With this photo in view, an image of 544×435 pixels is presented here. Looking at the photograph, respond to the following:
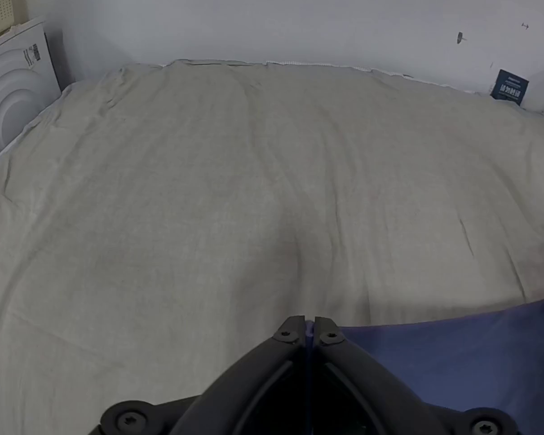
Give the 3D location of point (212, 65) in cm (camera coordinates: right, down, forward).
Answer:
(-19.1, -44.4, 66.4)

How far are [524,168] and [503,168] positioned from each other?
78mm

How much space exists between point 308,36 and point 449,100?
48.5 centimetres

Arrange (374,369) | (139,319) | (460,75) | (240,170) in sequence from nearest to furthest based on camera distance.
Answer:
(374,369) → (139,319) → (240,170) → (460,75)

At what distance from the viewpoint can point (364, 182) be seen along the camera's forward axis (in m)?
0.31

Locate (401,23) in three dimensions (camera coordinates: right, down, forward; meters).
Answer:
(0.388, -0.625, 0.582)

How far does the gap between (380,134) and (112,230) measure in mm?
429

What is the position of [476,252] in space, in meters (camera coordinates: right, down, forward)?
(0.244, 0.046, 0.240)

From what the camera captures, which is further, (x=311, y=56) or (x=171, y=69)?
(x=311, y=56)

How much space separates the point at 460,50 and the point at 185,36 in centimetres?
96.9

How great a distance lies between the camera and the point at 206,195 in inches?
12.22

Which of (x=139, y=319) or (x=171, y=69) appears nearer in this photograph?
(x=139, y=319)

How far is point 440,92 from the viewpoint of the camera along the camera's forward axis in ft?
1.92

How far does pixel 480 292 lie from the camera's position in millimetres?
209

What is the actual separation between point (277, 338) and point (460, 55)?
102.3cm

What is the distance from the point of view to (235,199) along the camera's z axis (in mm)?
302

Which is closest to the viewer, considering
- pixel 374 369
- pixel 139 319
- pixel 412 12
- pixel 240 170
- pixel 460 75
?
pixel 374 369

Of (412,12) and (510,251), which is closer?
(510,251)

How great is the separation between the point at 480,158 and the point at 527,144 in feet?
0.88

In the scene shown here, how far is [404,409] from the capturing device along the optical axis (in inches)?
1.81

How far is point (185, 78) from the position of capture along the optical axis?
23.39 inches

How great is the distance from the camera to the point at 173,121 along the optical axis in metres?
0.44

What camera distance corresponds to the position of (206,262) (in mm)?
253
